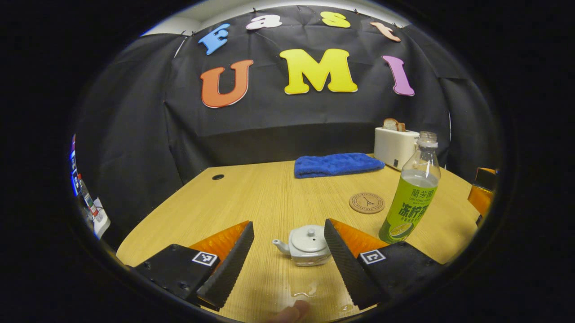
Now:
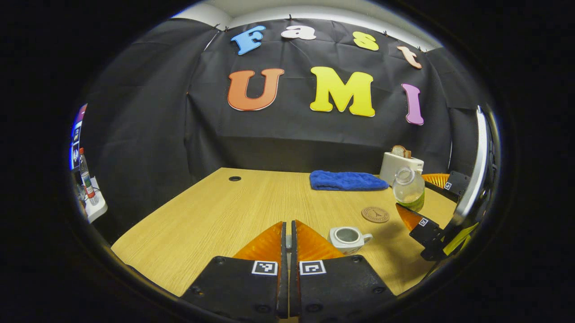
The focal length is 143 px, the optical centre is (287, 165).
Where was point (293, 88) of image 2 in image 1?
[264, 76]
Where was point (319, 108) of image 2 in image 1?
[295, 91]
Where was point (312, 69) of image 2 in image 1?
[281, 53]
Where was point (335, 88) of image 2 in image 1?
[308, 68]
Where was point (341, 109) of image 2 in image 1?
[319, 88]
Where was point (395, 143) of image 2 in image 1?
[386, 117]
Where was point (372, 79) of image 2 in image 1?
[348, 54]
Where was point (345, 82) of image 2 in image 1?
[318, 61]
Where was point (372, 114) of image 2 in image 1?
[354, 89]
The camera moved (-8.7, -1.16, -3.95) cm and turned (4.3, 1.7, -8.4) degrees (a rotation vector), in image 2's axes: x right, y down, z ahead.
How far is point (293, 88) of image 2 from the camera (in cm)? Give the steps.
Same point in image 1: (264, 76)
Lens distortion: too large to triangulate
Estimated depth ≈ 61.5 cm
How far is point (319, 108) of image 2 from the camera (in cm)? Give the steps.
Same point in image 1: (295, 91)
Lens distortion: too large to triangulate
Estimated depth ≈ 62.8 cm
